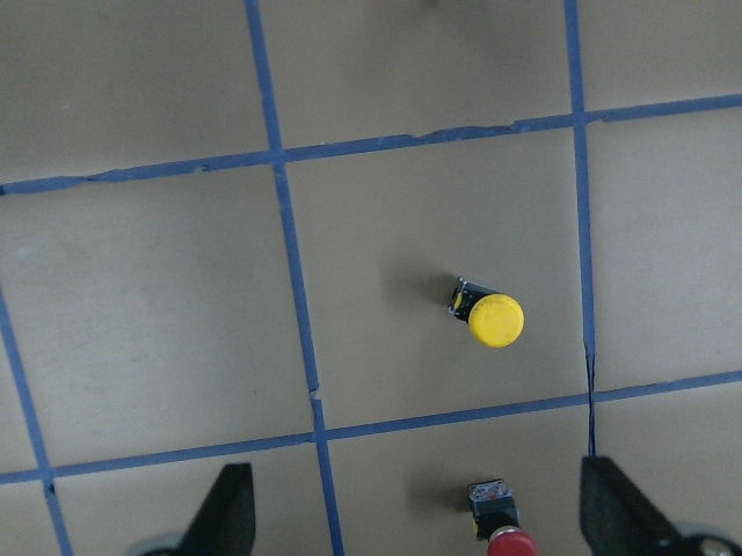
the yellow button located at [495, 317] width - 3.7cm
